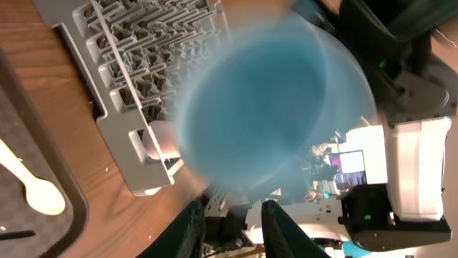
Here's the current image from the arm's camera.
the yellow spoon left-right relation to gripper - left
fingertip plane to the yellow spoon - 16.2 centimetres
